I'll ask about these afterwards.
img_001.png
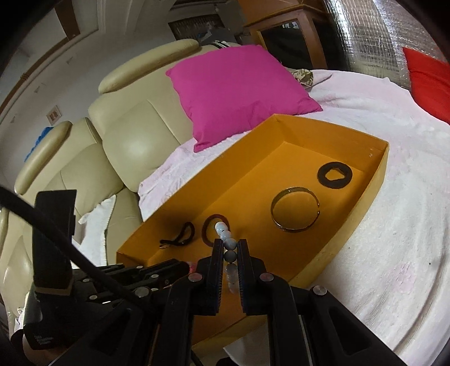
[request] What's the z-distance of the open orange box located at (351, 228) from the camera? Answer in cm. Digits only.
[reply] 13.1
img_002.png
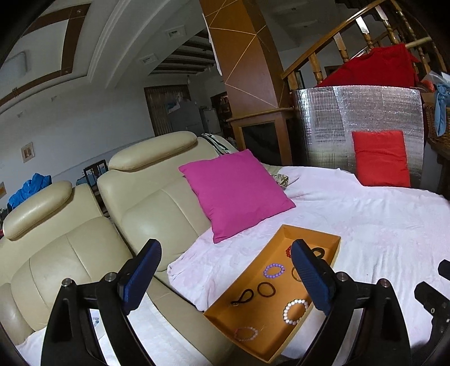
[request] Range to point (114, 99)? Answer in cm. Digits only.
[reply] 308.3
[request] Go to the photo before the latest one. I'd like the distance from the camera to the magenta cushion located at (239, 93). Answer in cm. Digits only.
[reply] 40.3
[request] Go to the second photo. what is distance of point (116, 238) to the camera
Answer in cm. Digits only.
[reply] 62.6
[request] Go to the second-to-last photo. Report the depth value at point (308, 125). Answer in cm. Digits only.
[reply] 22.0
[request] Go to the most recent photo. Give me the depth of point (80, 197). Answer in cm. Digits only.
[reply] 62.8
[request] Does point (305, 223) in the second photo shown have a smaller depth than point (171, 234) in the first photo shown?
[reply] No.
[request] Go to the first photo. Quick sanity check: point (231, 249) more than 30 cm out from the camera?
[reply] No.
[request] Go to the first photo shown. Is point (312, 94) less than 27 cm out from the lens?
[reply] No.
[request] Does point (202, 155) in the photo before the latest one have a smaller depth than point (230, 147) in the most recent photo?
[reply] Yes.
